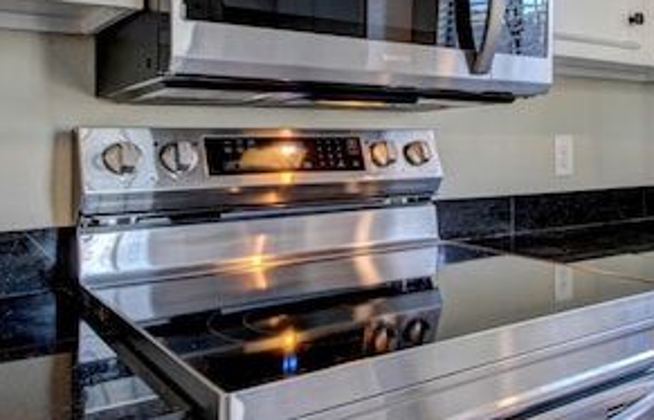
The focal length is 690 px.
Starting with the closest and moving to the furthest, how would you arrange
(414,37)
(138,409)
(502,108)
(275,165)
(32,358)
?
(138,409), (32,358), (414,37), (275,165), (502,108)

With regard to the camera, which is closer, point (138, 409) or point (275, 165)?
point (138, 409)

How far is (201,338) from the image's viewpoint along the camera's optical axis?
3.07 feet

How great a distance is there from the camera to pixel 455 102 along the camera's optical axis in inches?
56.4

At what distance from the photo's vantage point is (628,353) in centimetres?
109

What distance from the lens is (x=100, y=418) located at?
2.42 ft

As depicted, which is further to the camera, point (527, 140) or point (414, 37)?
point (527, 140)

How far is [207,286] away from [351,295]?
25 cm

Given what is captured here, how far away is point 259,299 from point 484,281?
1.32 ft

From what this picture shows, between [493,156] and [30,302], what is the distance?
110 centimetres

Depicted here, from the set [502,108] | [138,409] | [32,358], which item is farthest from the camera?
[502,108]

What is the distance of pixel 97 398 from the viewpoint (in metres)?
0.79

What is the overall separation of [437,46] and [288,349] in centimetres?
58

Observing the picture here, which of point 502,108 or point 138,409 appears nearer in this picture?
point 138,409

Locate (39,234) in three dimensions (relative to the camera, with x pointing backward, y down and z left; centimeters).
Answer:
(-123, 4, 48)

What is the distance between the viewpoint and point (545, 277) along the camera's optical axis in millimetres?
1259

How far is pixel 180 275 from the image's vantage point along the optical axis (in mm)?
1263

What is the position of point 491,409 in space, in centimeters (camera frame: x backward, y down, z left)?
(-91, 26, -22)

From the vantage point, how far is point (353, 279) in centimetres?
127

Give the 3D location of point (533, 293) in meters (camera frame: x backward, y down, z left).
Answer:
(-1.14, 0.14, -0.35)

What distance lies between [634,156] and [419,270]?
1.10 meters

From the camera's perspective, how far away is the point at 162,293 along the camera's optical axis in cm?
118

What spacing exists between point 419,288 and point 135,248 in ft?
1.62
